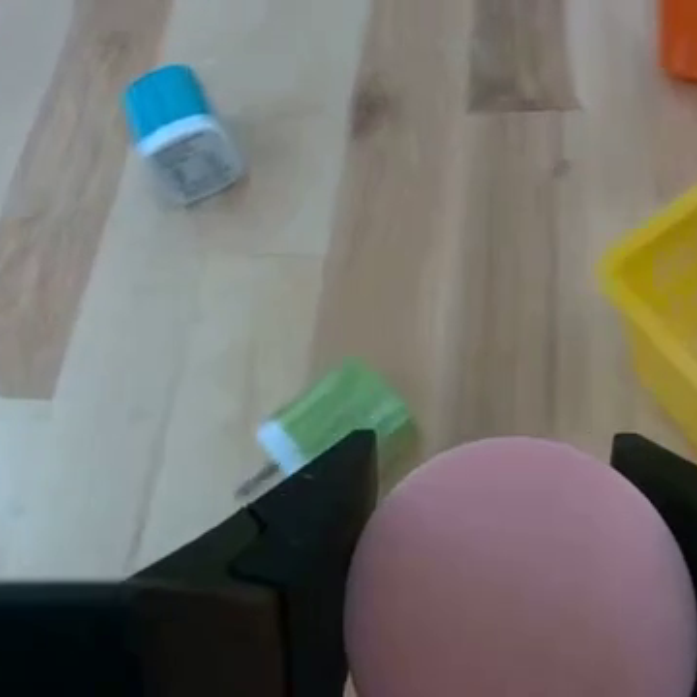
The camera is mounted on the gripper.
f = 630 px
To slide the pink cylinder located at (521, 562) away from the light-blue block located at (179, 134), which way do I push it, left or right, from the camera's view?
right
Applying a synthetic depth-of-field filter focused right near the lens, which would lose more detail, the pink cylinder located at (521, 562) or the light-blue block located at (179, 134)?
the light-blue block
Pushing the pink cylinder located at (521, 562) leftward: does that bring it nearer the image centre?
yes
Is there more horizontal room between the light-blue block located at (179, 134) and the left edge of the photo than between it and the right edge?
no
